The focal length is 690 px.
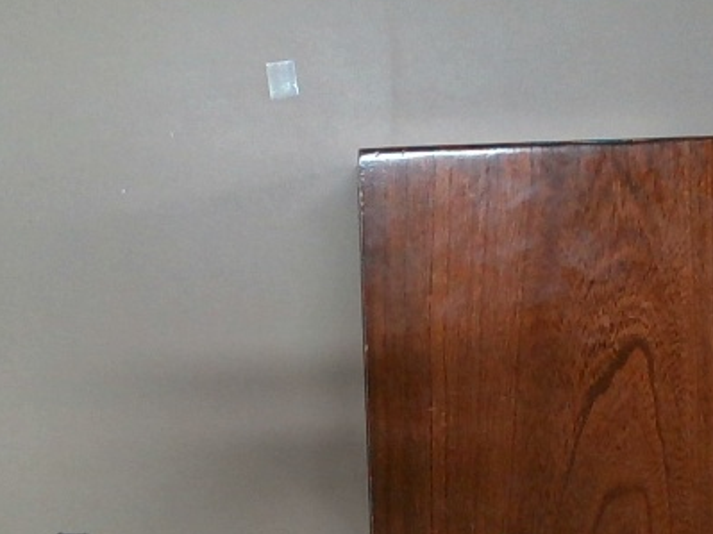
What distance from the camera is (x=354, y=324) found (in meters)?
0.607

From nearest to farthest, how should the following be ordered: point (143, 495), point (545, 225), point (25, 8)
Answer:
point (545, 225), point (25, 8), point (143, 495)

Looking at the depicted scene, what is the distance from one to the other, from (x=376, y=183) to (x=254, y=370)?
278 mm

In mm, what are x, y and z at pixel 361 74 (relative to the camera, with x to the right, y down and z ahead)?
(4, -161, 589)

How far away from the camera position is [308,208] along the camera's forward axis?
0.599 meters

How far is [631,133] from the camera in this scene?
598 mm

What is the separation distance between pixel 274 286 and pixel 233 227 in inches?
2.44

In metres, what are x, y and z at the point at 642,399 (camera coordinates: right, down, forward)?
(0.167, 0.078, 0.405)

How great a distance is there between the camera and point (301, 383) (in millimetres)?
611

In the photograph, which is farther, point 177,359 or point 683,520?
point 177,359

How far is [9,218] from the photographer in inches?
23.37

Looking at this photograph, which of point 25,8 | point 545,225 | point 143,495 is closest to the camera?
point 545,225

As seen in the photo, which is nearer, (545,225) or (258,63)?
(545,225)

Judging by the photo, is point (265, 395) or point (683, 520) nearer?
point (683, 520)

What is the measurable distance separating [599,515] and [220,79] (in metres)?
0.439

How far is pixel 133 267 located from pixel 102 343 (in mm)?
75

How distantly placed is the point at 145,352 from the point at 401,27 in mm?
356

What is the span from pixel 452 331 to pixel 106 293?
0.342 m

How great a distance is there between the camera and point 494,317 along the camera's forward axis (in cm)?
39.9

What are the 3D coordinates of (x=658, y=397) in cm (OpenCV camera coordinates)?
(17.6, 7.7, 40.5)

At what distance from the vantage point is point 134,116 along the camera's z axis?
58.8 cm

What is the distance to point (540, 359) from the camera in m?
0.402

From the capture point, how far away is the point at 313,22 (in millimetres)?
584
